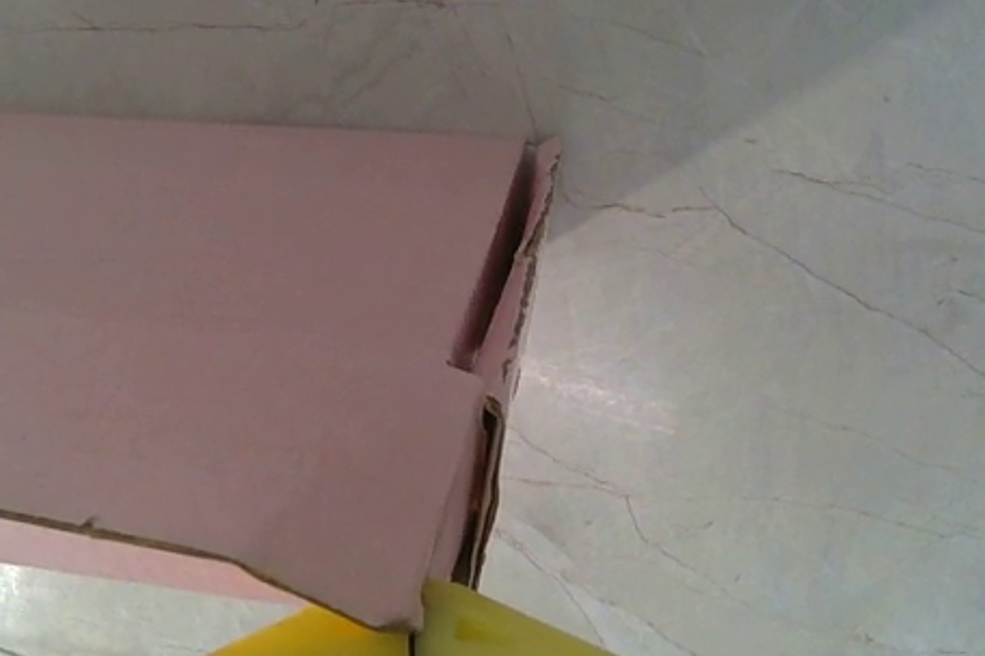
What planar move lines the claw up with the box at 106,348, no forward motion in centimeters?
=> Left by 3.9 centimetres; up by 2.0 centimetres
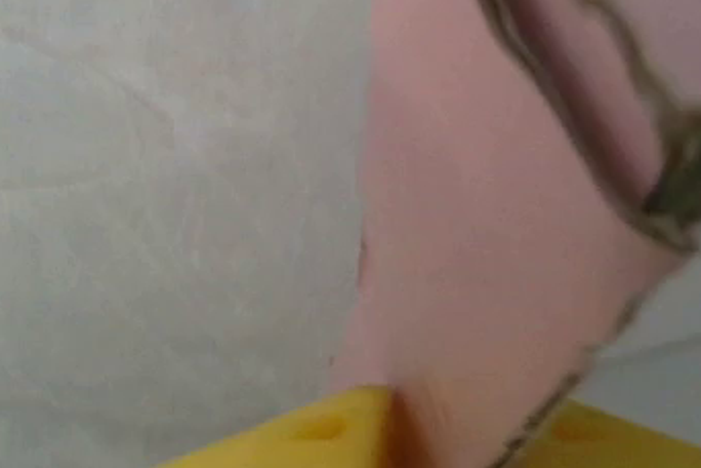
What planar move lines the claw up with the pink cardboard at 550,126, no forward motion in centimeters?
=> Right by 0.7 centimetres; up by 4.7 centimetres
